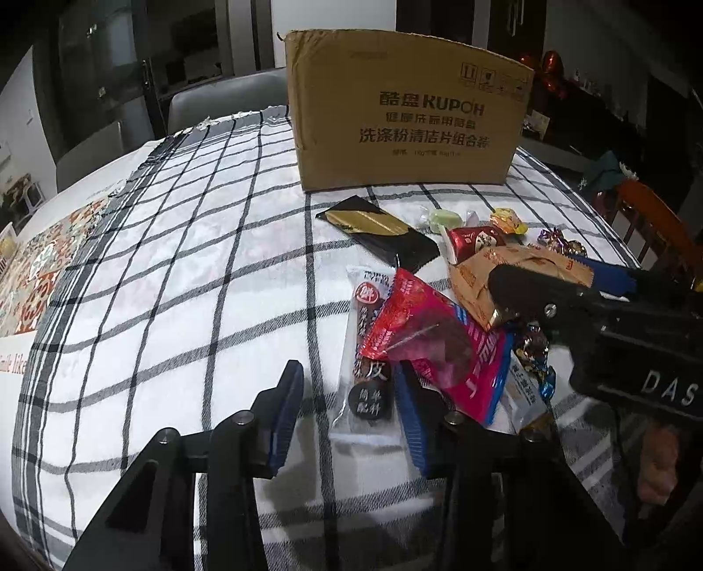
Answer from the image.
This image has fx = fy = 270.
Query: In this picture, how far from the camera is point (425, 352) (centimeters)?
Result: about 11.5 cm
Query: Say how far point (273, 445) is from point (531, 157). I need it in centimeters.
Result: about 53.0 cm
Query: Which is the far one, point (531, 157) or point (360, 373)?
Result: point (531, 157)
